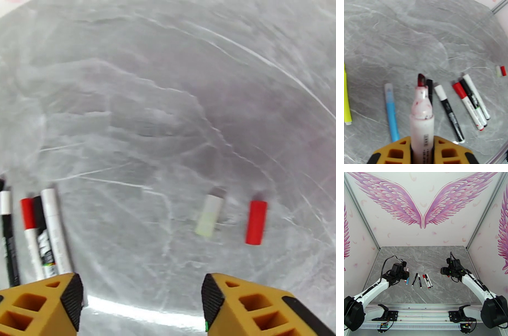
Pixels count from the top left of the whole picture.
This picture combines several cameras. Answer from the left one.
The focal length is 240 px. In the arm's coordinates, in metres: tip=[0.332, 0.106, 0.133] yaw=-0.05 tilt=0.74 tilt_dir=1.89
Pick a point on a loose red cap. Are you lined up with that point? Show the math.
Loose red cap: pixel (255, 222)
Going straight down, the gripper lands at: (185, 247)
Gap right in the image: about 0.065 m
Gap up in the image: about 0.020 m
Image right, in the arm's axes = (cos(yaw), sin(yaw)) = (cos(-0.05), sin(-0.05)) = (0.999, -0.050)
Image up, in the arm's axes = (-sin(yaw), cos(yaw)) = (0.050, 0.999)
Move = gap right * image right + gap up * image up = 0.065 * (0.999, -0.050) + 0.020 * (0.050, 0.999) = (0.066, 0.017) m
New position = tip + move = (0.332, 0.106) + (0.066, 0.017) = (0.398, 0.123) m
Length of the move = sqrt(0.066^2 + 0.017^2) = 0.068 m
Lined up (within 0.02 m)? 0.068 >= 0.02, so no
